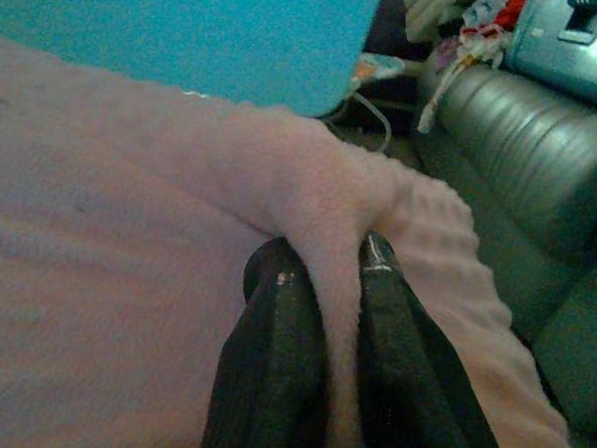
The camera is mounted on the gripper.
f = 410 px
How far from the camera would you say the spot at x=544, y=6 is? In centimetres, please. 93.1 cm
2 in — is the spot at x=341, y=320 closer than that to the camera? no
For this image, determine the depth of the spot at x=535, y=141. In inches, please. 28.7 in
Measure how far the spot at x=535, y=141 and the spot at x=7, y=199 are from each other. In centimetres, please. 80.8 cm
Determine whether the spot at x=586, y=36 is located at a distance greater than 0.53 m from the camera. yes
